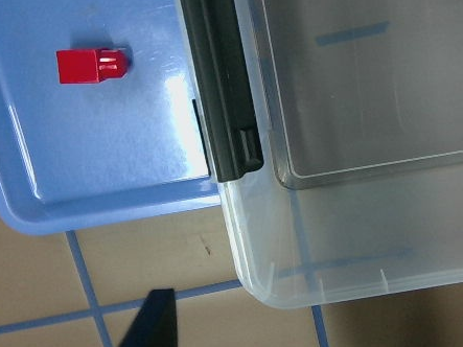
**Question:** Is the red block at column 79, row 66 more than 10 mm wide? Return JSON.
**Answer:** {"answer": true}

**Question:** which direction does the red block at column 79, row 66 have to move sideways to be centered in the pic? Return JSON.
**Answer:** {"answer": "right"}

